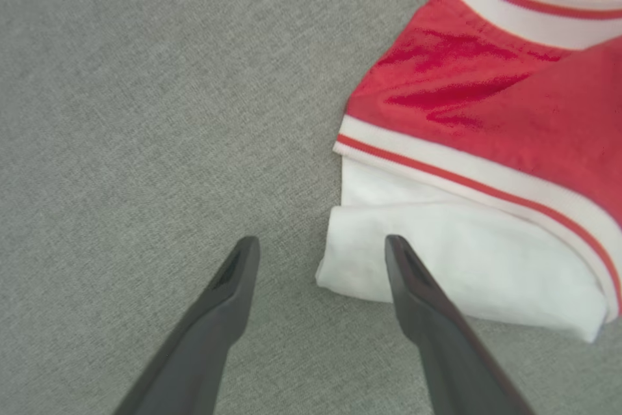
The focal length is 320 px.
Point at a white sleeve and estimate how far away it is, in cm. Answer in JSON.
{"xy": [478, 286], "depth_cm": 12.0}
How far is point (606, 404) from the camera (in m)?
0.151
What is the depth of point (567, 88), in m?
0.120
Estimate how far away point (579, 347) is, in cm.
14.6
